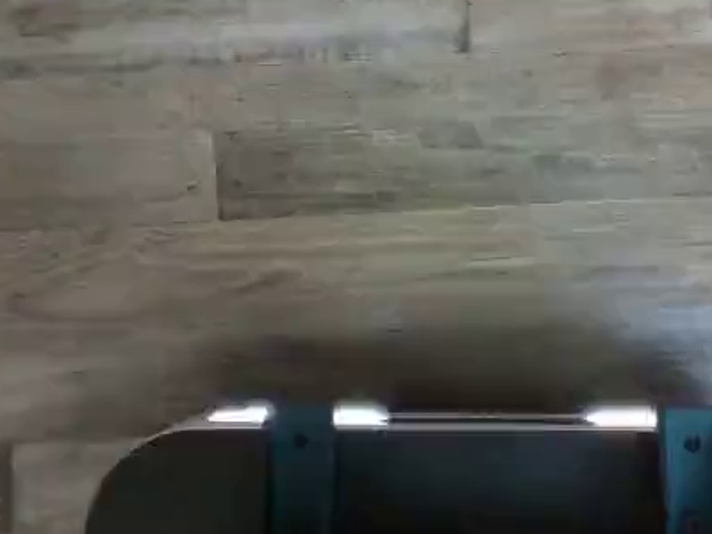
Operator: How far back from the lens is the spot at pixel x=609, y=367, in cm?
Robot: Roughly 97.1 cm.
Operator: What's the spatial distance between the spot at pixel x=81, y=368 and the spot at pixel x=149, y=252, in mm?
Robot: About 124 mm apart.
